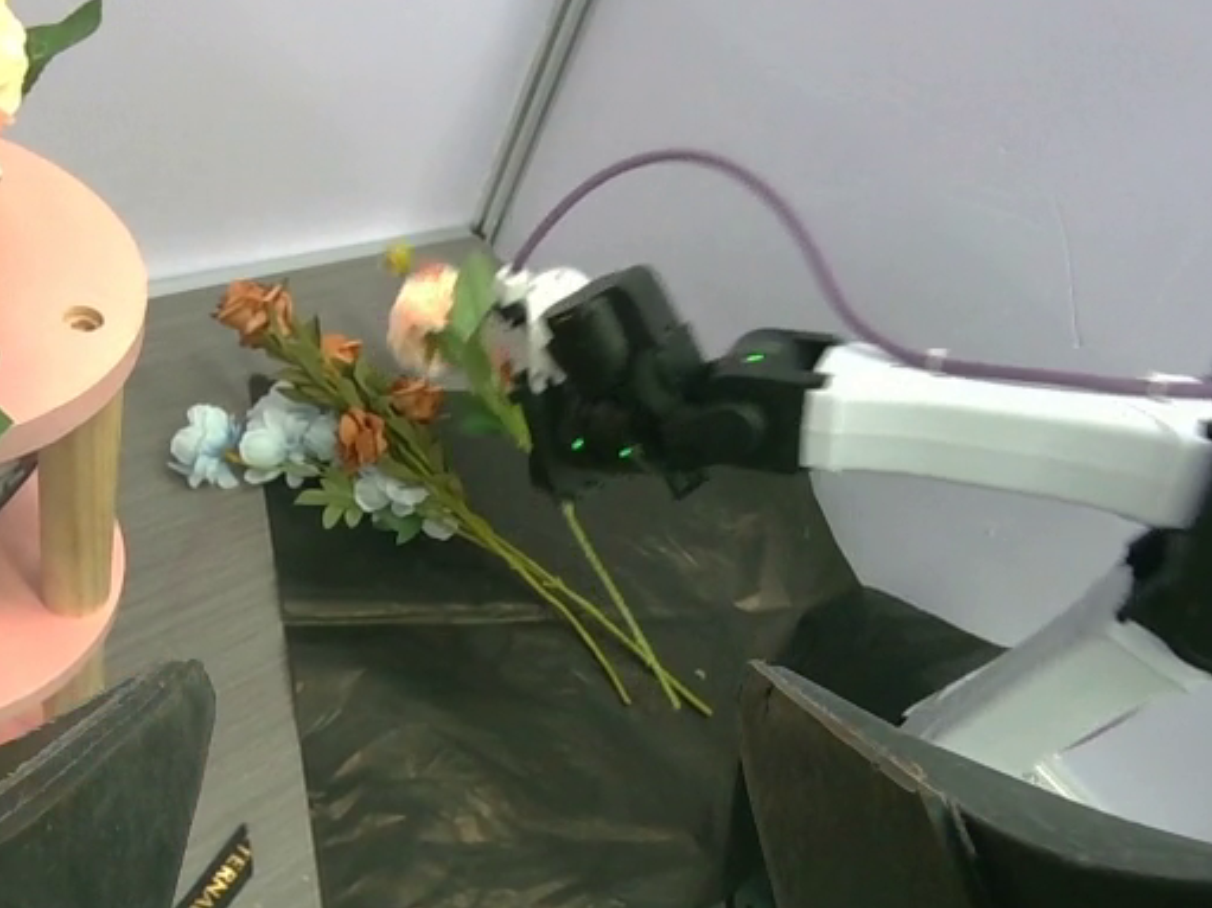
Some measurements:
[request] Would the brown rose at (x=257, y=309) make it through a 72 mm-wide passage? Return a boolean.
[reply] true
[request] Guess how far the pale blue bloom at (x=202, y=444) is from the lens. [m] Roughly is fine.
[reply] 0.72 m
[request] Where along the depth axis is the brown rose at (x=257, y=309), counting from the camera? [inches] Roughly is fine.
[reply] 28 in
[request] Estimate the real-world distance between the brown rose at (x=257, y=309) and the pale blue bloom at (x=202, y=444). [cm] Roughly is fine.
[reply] 11 cm
